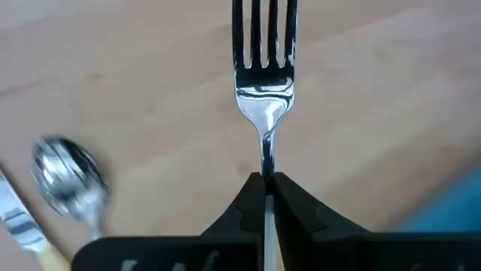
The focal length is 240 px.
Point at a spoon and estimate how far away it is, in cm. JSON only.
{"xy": [68, 177], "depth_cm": 16.6}
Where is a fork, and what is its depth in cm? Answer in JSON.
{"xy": [264, 83], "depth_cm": 9.8}
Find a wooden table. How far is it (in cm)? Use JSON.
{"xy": [150, 98], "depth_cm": 20.0}
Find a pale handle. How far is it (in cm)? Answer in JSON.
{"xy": [52, 258], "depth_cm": 16.8}
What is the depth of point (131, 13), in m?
0.206
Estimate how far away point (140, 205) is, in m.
0.187
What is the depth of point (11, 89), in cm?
17.7
